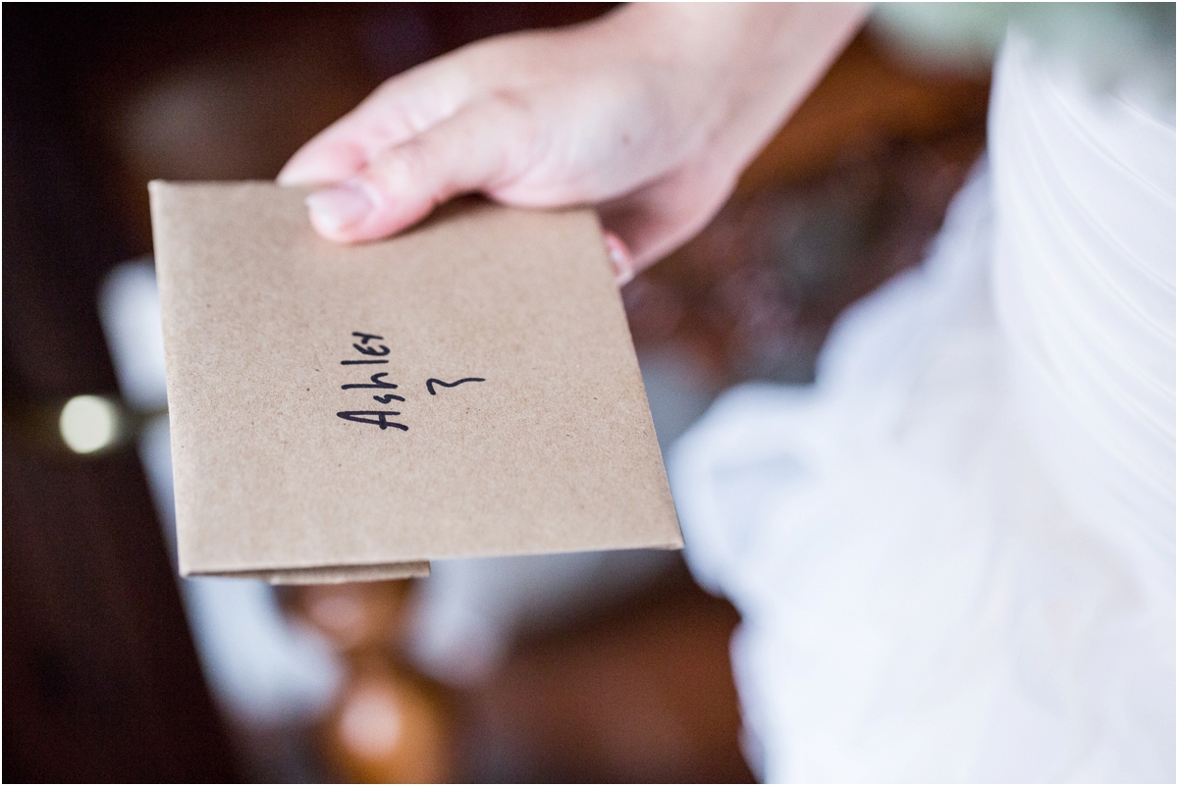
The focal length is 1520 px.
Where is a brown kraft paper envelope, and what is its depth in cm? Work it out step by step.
Location: (396, 389)
Endpoints: (165, 350), (655, 441)
Size in the image = √((655 - 165)² + (441 - 350)²) = 498 px
Actual size ≈ 12.6 cm
Depth = focal length × actual size / size in the image = 1520 × 12.6 / 498 = 38.5 cm
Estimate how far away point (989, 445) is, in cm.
52.0
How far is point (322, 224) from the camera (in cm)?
42.2
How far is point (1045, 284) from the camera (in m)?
0.473
